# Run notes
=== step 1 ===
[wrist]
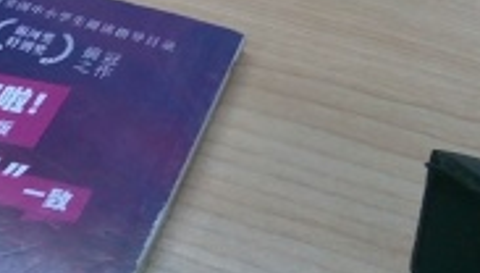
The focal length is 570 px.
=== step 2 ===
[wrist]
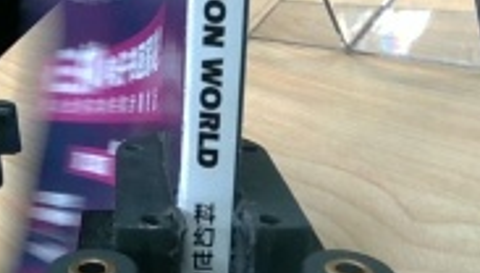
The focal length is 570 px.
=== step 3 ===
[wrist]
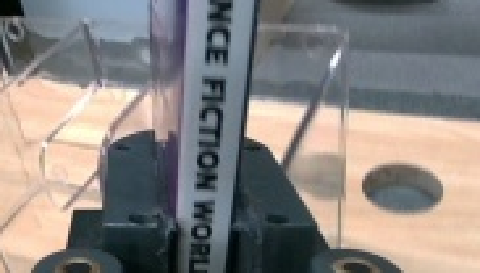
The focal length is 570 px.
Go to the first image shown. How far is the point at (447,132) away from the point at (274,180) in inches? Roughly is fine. 2
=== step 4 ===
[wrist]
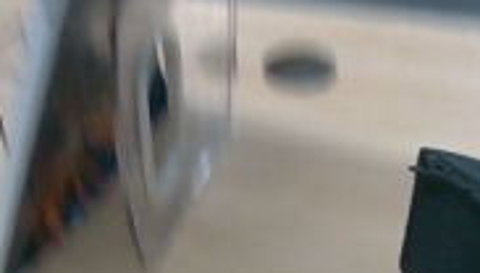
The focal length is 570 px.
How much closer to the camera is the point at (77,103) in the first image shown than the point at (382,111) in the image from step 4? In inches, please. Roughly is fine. 8
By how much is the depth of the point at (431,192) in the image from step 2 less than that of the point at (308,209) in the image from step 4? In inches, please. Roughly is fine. 2
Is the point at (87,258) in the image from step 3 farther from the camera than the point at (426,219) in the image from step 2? no
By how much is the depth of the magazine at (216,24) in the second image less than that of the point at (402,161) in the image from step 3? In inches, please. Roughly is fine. 14
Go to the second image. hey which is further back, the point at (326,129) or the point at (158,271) point at (326,129)
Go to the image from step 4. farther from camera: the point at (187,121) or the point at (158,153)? point at (187,121)
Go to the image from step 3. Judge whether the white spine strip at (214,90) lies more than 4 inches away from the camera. no
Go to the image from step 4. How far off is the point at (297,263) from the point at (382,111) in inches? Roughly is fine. 5
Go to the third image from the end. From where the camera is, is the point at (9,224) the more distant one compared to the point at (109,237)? yes
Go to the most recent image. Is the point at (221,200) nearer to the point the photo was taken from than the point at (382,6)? yes
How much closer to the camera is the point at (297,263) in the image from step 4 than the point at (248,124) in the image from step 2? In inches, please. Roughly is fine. 2
